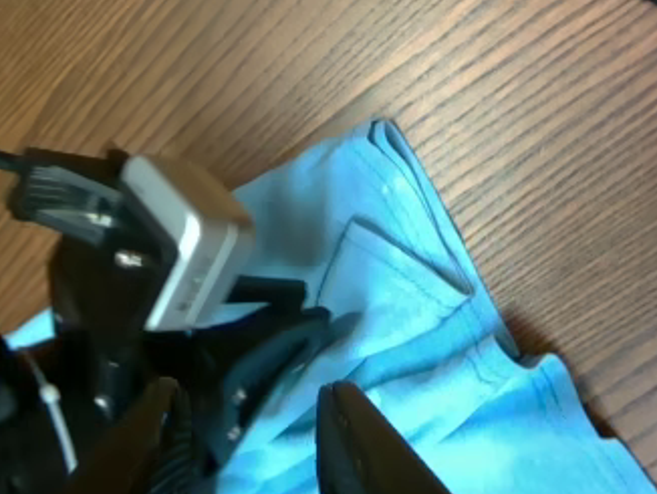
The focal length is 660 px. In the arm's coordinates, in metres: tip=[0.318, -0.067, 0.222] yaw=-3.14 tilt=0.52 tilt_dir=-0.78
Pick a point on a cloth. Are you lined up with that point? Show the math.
Cloth: at (357, 234)
Spot straight below the gripper: (435, 217)
Gap right in the image ≈ -0.036 m
Gap up in the image ≈ -0.011 m
Image right, in the arm's axes = (cos(yaw), sin(yaw)) = (cos(-3.14), sin(-3.14)) = (-1.000, -0.002)
Image up, in the arm's axes = (-sin(yaw), cos(yaw)) = (0.002, -1.000)
Move = gap right × image right + gap up × image up = -0.036 × (-1.000, -0.002) + (-0.011) × (0.002, -1.000) = (0.036, 0.011) m
Target = tip + move = (0.318, -0.067) + (0.036, 0.011) = (0.354, -0.056) m
Length of the move = √(0.036² + 0.011²) = 0.038 m
Lined up (within 0.02 m)? 0.038 ≥ 0.02, so no
